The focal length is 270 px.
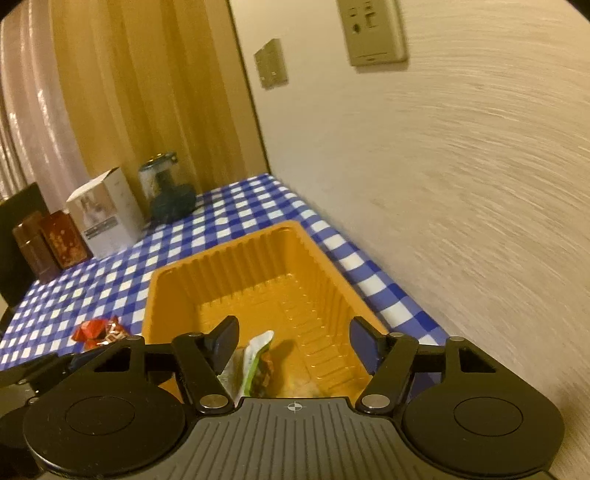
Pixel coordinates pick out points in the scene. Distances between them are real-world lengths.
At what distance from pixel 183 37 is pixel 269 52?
33.1cm

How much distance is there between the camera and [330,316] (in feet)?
0.921

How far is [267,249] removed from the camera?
0.378 metres

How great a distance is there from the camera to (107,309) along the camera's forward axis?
16.57 inches

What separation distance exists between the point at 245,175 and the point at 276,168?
117mm

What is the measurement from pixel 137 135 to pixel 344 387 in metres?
0.753

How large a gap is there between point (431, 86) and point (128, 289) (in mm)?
550

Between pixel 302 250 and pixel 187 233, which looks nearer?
pixel 302 250

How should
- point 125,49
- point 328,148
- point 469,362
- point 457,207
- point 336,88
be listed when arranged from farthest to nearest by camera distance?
point 125,49, point 328,148, point 336,88, point 457,207, point 469,362

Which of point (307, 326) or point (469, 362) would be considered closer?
point (469, 362)

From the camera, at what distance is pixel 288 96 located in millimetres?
441

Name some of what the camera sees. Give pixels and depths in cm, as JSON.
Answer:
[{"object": "red candies", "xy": [97, 332], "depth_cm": 34.5}, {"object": "white-and-green packet", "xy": [254, 356], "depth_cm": 25.2}, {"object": "tray", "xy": [153, 291], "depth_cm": 31.6}]

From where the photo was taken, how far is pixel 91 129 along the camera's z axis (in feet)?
1.804

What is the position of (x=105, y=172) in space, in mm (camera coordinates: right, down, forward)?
(-479, -211, 564)

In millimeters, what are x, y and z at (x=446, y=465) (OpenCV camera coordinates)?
(28, 39, 34)

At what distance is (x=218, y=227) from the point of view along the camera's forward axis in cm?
57.1

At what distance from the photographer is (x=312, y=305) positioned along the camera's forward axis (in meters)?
0.330

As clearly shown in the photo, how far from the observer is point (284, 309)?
1.111ft
